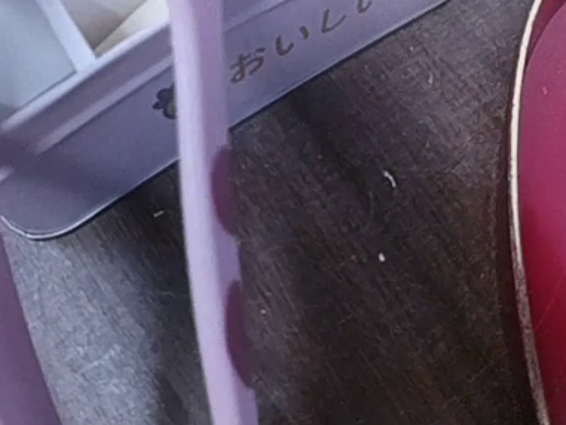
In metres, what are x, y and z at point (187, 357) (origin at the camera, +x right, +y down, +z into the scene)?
(-0.025, 0.038, 0.129)

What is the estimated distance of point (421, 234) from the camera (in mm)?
140

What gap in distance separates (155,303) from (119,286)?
0.01 metres

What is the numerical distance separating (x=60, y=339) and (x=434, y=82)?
13.8 centimetres

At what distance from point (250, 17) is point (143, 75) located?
0.03 m

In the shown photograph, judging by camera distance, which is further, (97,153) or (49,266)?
(49,266)

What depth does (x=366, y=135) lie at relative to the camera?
0.485 ft

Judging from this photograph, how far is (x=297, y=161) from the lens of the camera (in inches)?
5.71

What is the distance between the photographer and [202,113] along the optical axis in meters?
0.07

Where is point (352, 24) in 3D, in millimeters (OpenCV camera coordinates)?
(20, -54, 139)

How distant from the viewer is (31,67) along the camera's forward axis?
4.98 inches

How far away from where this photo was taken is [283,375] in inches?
5.06

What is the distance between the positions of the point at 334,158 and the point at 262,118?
25mm

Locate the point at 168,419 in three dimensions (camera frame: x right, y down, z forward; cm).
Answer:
(-3.0, 5.5, 12.4)

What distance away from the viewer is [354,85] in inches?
6.01

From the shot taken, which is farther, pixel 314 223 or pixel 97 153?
pixel 314 223

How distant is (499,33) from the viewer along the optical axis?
162 mm

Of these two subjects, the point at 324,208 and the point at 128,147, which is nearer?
the point at 128,147

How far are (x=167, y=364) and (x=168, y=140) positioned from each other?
0.06 m

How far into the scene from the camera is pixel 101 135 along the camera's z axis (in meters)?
0.11

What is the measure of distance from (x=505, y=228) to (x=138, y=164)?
9.6 centimetres
